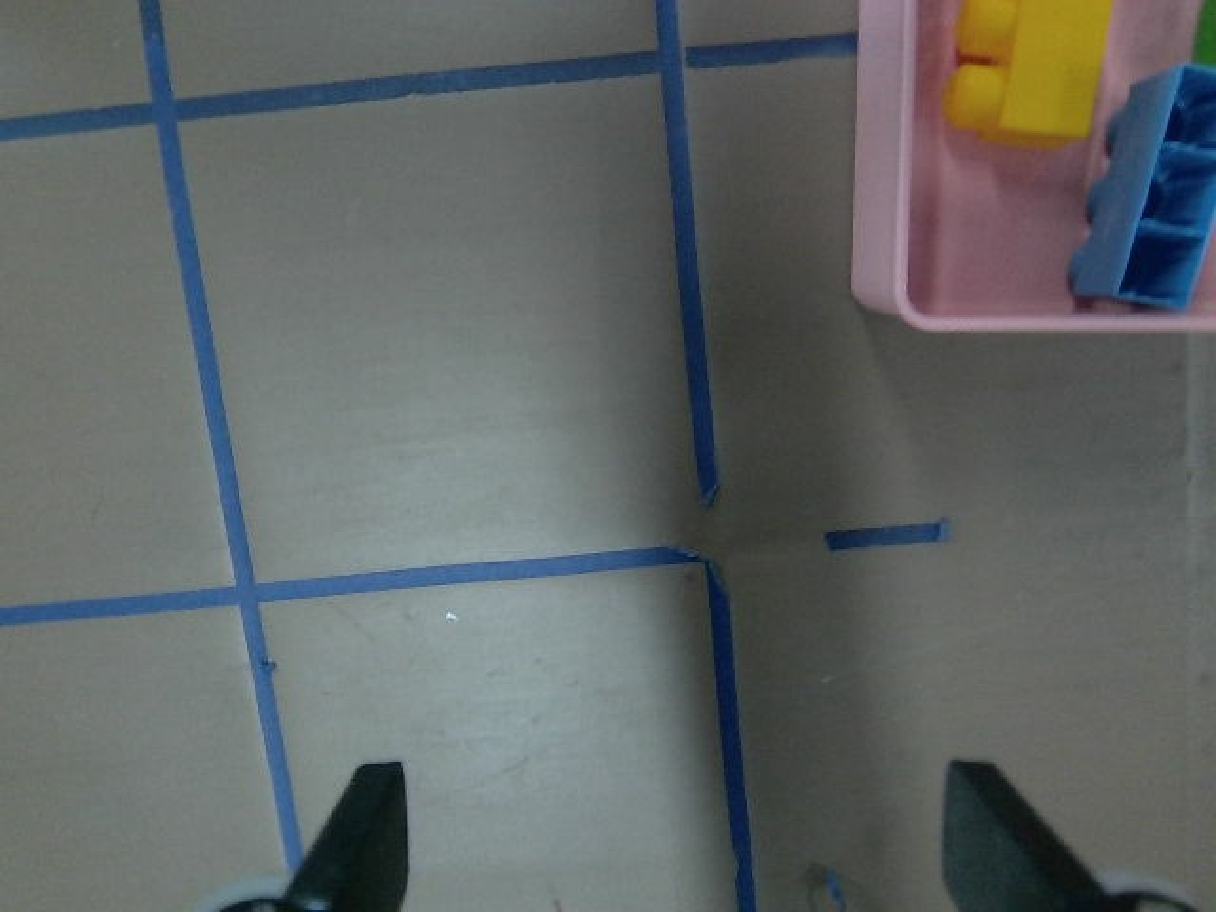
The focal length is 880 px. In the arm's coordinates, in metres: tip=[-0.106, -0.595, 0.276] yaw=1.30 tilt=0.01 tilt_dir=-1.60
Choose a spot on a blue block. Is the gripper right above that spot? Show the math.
Blue block: at (1150, 213)
Where the gripper would land: (646, 508)
Offset right in the image ≈ 0.225 m
Offset up in the image ≈ 0.133 m
Image right, in the arm's axes = (cos(yaw), sin(yaw)) = (cos(1.30), sin(1.30)) = (0.267, 0.964)
Image up, in the arm's axes = (-sin(yaw), cos(yaw)) = (-0.964, 0.267)
Move = offset right × image right + offset up × image up = 0.225 × (0.267, 0.964) + 0.133 × (-0.964, 0.267) = (-0.068, 0.252) m
Goal = tip + move = (-0.106, -0.595) + (-0.068, 0.252) = (-0.174, -0.343) m
Distance to move = √((-0.068)² + 0.252²) = 0.261 m
Lined up (within 0.02 m)? 0.261 ≥ 0.02, so no
